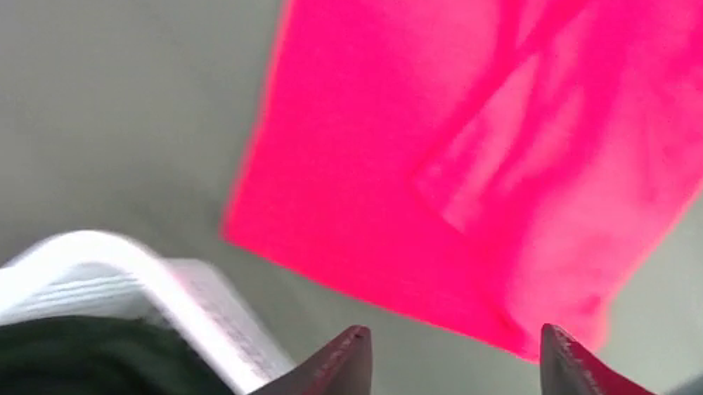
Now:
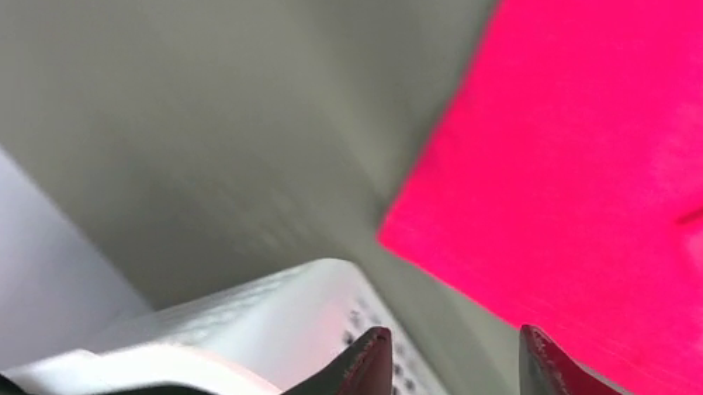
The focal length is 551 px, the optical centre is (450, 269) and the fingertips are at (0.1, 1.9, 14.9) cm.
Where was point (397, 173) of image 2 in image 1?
[226, 180]
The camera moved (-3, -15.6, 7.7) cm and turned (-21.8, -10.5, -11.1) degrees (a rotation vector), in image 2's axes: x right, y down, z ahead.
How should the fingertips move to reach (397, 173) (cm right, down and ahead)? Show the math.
Same point in image 1: (226, 180)
Lens distortion: small
Corrected for the turn = (226, 180) rotated by (21.8, 10.5, 11.1) degrees = (356, -87)
Parallax in y = -87 - 173 = -260 px
Pixels from centre = -87 - 269 = -356 px
Depth = (focal length · move down - pixels from centre · move ahead) / parallax = (551 · (-15.6) - (-356) · 7.7) / (-260) = (-8595.6 - (-2741.2)) / (-260) = -5854.4 / (-260) = 22.5 cm
Right of the camera = (x - centre x) · depth / focal length = (397 - 450) · 22.5 / 551 = -2.2 cm
Down from the camera = (y - centre y) · depth / focal length = (173 - 269) · 22.5 / 551 = -3.9 cm
From the fingertips = (right, down, depth) - fingertips = (-2.2, -3.9, 22.5) - (0.1, 1.9, 14.9) = (-2.3, -5.8, 7.6) cm
If I closed now, would that point be between the fingertips? no
